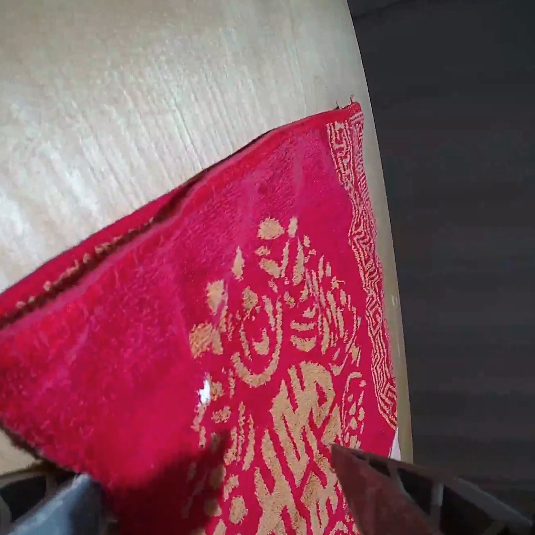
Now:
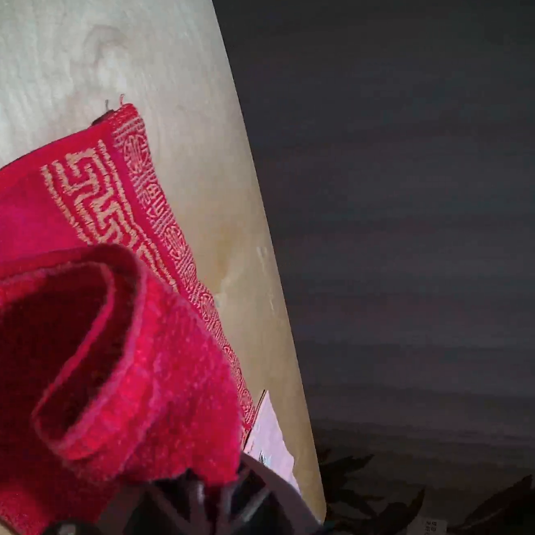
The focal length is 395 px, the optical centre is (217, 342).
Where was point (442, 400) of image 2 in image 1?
[521, 448]
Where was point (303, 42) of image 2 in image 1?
[396, 109]
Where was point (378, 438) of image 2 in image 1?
hidden
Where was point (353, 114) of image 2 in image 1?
[442, 173]
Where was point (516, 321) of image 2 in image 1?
out of view
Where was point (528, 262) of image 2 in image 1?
out of view
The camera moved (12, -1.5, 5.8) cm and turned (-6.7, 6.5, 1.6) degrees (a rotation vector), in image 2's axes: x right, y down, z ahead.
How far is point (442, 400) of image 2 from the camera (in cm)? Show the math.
In image 1: (521, 448)
Lens distortion: too large to triangulate
Depth by eye ≈ 121.4 cm
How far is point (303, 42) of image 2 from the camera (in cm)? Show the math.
In image 1: (396, 109)
Lens distortion: too large to triangulate
Depth by eye ≈ 75.6 cm
